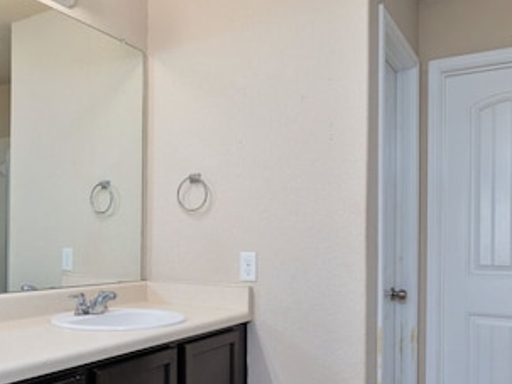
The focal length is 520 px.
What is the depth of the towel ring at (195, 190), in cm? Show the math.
Edges: (193, 173), (193, 213)
True size ≈ 17.8 cm
Apparent size = 213 − 173 = 40 px
Distance = focal length × true size ÷ apparent size = 520 × 17.8 ÷ 40 = 231.4 cm
